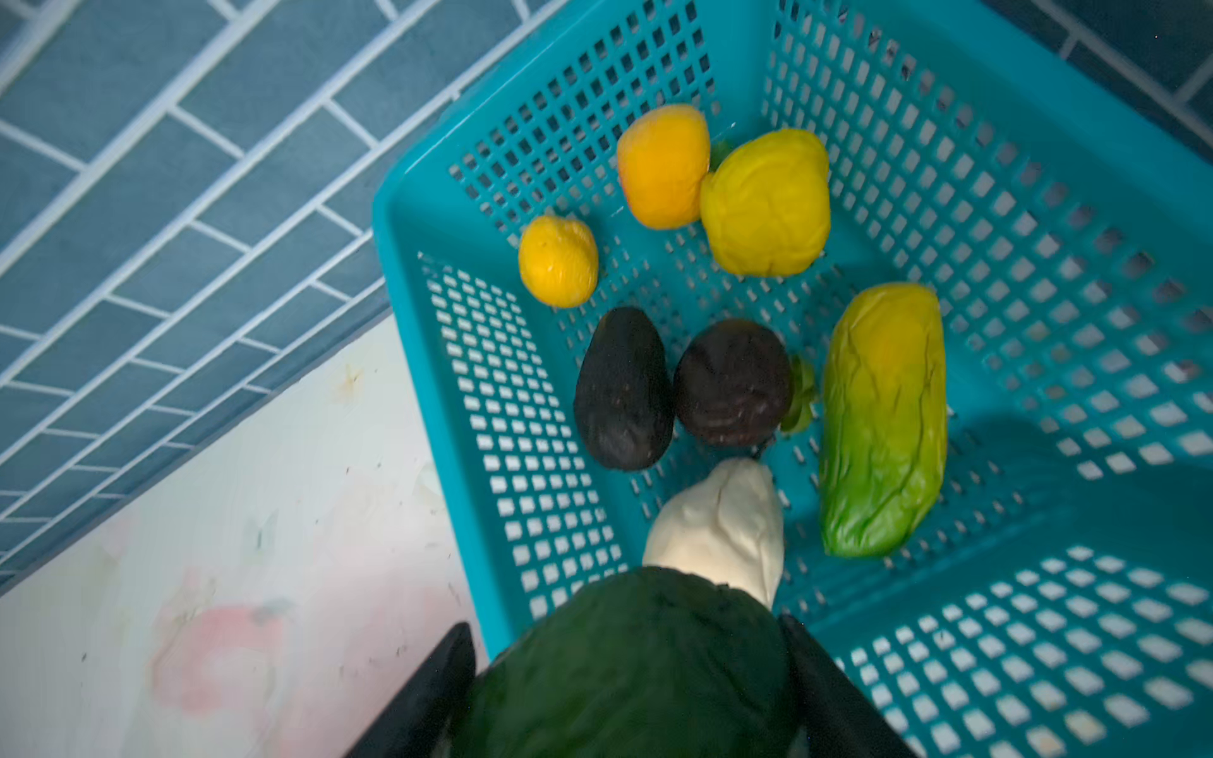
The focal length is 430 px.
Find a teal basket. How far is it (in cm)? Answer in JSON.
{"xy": [1025, 635], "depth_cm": 15.3}
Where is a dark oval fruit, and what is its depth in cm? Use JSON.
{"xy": [625, 393], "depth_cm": 22.2}
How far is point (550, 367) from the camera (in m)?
0.295
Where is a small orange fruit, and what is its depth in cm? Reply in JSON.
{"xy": [663, 153], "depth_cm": 24.2}
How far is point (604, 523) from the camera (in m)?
0.247
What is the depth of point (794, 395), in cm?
21.3
